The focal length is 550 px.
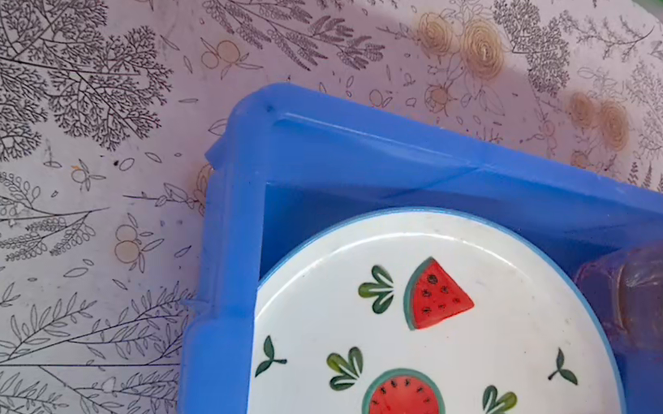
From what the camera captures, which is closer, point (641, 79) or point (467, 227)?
point (467, 227)

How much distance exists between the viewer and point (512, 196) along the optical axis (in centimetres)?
27.9

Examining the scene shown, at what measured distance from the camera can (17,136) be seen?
0.247 metres

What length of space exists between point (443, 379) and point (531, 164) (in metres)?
0.110

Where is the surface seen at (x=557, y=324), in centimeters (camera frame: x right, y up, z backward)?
(12.0, -5.9, -27.5)

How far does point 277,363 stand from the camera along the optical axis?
24.6 cm

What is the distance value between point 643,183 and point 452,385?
0.292 meters

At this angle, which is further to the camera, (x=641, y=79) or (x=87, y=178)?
(x=641, y=79)

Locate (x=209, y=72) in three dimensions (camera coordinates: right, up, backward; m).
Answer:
(-0.061, 0.063, -0.288)

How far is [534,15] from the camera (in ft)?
1.324

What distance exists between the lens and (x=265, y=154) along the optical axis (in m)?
0.191

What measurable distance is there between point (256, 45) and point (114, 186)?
101 mm

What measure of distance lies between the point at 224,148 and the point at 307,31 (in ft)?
0.445

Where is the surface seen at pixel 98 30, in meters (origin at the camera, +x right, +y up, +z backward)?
(-0.106, 0.075, -0.266)

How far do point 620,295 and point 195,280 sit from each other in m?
0.262

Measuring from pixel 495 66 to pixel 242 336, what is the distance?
0.918 ft

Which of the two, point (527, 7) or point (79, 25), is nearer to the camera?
point (79, 25)

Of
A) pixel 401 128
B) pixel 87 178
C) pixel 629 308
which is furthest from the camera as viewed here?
pixel 629 308

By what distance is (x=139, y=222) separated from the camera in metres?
0.265

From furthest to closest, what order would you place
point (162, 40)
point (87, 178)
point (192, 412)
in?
point (162, 40) > point (87, 178) > point (192, 412)

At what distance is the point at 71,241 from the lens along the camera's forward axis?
251 millimetres

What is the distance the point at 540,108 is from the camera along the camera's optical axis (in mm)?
396

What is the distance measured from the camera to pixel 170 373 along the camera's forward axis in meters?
0.263
